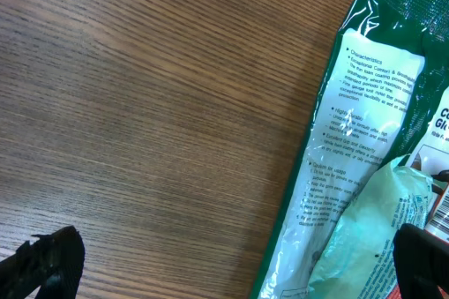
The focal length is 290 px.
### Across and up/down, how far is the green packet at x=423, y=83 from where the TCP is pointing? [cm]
10.6 cm right / 2.9 cm up

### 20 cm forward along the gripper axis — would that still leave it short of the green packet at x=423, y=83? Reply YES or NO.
NO

